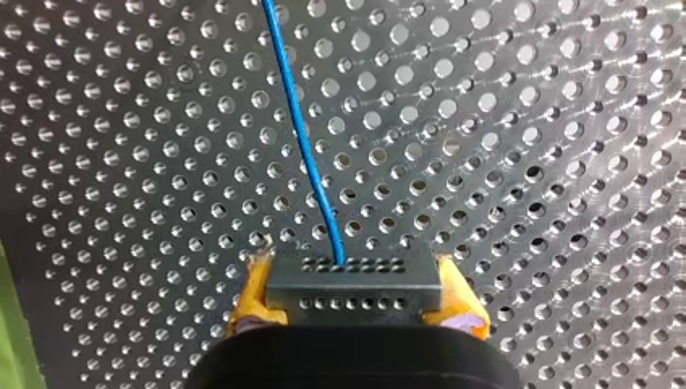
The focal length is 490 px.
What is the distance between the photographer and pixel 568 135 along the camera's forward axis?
0.25m

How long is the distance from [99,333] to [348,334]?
12.17 inches

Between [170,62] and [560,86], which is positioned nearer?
[560,86]

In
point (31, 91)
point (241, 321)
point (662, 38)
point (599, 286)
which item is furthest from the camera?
point (31, 91)

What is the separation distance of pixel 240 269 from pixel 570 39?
22.1cm

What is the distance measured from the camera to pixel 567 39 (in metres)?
0.24

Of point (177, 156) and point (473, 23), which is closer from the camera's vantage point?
point (473, 23)

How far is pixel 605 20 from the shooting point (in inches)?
9.08

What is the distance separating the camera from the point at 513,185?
260mm

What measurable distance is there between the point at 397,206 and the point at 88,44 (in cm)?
19.8

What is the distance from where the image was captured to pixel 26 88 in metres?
0.29

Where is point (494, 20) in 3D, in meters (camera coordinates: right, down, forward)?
(0.073, -0.091, 0.239)

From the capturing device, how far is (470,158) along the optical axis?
261 millimetres

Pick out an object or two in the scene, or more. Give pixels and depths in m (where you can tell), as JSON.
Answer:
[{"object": "blue cable", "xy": [303, 138]}, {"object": "dark grey connector", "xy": [353, 274], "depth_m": 0.115}]

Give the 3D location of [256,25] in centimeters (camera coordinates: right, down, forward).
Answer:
(-4.7, -9.7, 25.8)

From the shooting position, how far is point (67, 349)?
0.34m

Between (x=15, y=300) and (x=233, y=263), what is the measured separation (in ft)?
0.55

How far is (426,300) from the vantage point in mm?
112
